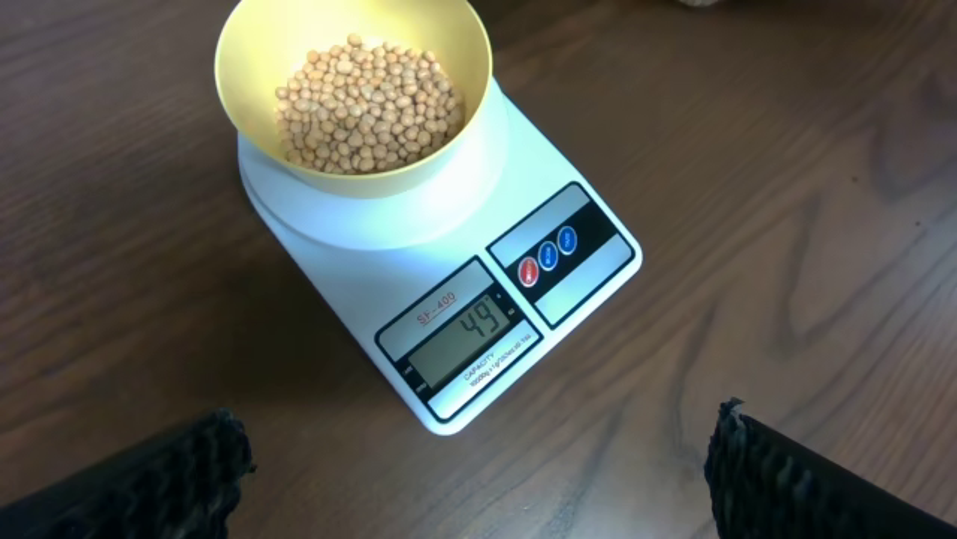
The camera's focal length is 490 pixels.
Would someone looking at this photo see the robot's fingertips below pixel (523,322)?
Yes.

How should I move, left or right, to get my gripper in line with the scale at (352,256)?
Left.

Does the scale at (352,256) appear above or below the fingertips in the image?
Above.

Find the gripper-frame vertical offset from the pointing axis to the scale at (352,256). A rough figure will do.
Down 0.03 meters.

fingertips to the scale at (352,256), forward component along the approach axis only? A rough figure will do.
Approx. 0.15 meters.

